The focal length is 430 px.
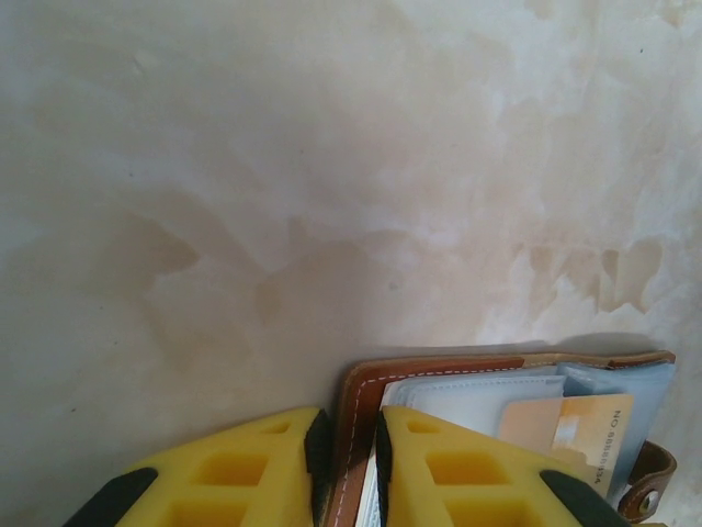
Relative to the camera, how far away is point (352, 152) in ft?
0.256

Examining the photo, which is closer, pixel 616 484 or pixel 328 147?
pixel 328 147

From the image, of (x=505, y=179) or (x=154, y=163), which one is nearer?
(x=154, y=163)

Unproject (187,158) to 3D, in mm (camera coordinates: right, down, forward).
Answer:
(-23, -16, 64)

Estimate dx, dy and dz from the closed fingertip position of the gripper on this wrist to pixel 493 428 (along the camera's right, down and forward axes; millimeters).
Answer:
(38, 7, 17)

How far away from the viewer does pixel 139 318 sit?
0.067 m

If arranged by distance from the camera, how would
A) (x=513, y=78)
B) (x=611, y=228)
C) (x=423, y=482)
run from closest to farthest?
(x=423, y=482)
(x=513, y=78)
(x=611, y=228)

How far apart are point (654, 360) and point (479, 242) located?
107mm

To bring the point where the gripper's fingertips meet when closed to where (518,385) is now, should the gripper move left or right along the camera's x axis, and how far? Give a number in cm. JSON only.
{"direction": "right", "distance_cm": 4.5}

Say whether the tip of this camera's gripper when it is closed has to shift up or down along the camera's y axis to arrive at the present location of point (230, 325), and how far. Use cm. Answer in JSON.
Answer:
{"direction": "up", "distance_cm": 2.4}

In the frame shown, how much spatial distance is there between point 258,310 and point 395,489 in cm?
3.7

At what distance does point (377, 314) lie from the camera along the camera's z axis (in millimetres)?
91

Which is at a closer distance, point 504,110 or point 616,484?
point 504,110

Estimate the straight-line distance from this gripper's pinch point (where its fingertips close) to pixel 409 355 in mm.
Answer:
21

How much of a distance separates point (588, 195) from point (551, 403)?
5.8cm

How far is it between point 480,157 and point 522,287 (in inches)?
1.57

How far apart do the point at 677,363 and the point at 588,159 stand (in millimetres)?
132

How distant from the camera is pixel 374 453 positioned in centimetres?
9.3

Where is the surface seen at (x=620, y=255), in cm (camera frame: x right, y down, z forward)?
(8.9, -0.4, 13.8)

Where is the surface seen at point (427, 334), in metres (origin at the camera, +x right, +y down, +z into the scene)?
(0.019, 0.016, 0.101)

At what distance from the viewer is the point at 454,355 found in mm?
107

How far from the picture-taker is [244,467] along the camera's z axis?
0.232 ft

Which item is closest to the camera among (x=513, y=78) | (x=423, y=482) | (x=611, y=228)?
(x=423, y=482)

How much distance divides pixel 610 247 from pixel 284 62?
0.117 metres

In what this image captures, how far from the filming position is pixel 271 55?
6.6 cm

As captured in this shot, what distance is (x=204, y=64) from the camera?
0.203 feet

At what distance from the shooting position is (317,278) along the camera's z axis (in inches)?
3.20
